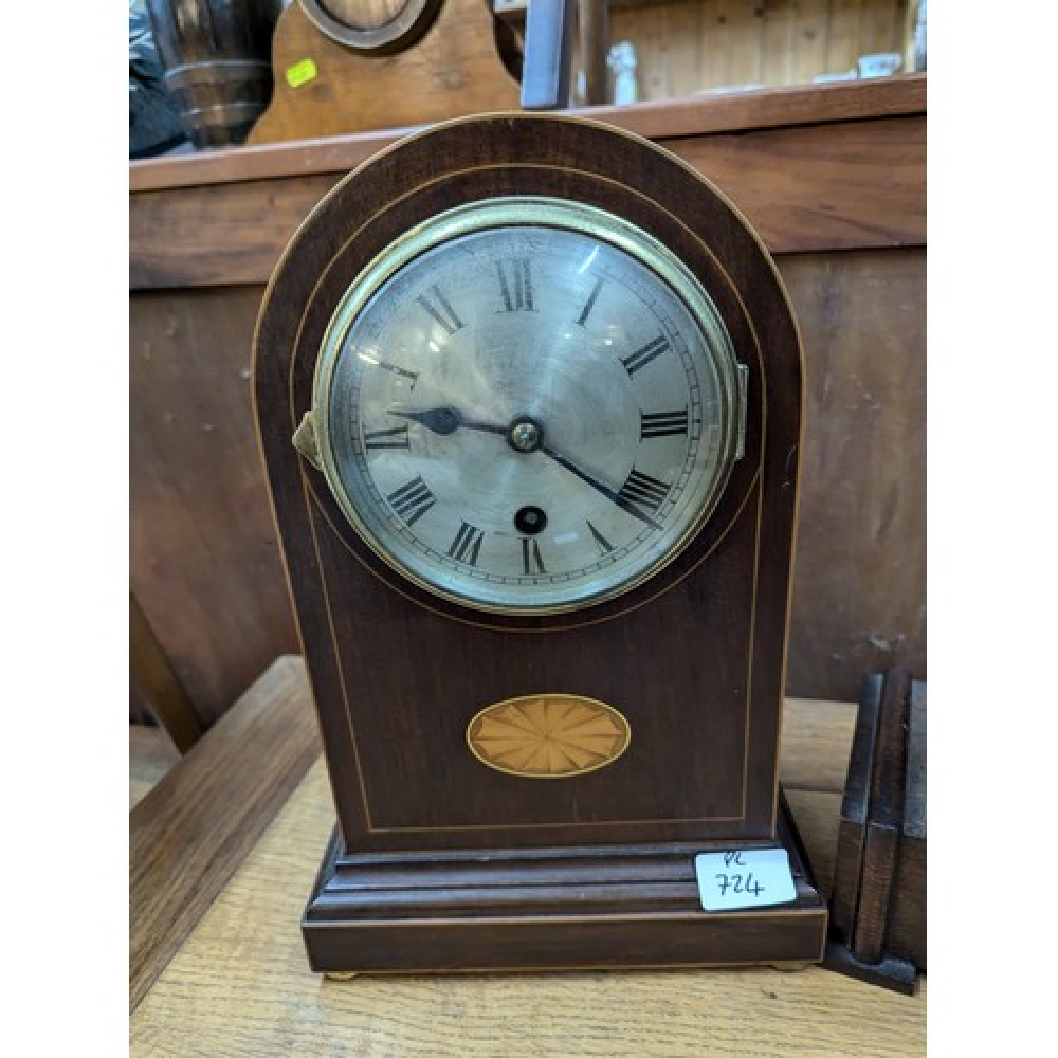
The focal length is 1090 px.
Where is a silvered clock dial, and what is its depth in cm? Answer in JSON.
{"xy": [527, 405], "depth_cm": 35.0}
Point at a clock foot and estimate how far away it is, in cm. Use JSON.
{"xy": [549, 910], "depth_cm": 41.7}
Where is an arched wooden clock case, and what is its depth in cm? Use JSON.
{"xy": [604, 661], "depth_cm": 39.5}
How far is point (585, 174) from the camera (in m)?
0.344
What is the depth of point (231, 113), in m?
0.535
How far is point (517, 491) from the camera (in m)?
0.360
